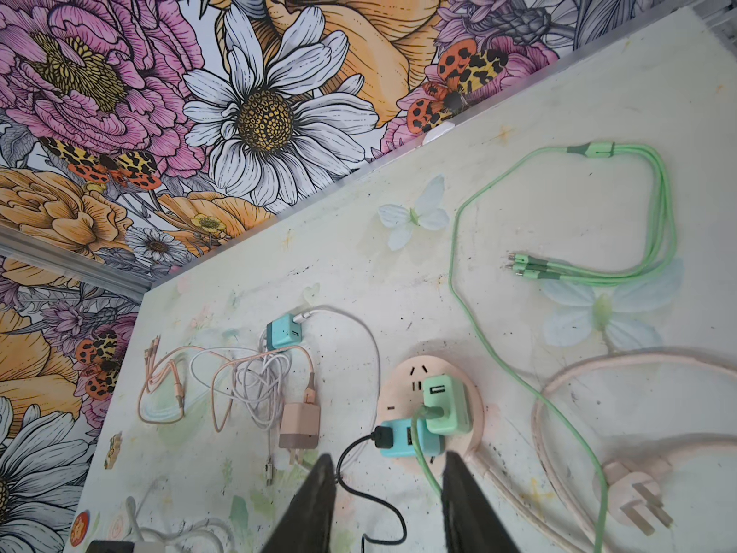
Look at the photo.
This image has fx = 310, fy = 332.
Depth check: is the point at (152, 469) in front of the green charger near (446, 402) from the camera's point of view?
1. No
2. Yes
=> 1
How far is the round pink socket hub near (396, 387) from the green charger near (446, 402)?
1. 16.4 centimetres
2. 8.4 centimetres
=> 2
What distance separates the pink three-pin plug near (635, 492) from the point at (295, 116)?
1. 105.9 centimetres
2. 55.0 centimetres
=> 2
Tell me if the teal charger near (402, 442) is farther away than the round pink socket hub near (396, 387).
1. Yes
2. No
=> 2
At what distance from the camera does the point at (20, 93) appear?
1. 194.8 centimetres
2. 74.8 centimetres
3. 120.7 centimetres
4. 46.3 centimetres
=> 4
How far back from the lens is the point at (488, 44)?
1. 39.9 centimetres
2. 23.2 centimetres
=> 1
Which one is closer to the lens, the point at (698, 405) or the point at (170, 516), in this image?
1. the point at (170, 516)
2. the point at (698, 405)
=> 2
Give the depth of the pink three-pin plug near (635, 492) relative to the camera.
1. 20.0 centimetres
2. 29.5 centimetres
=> 1
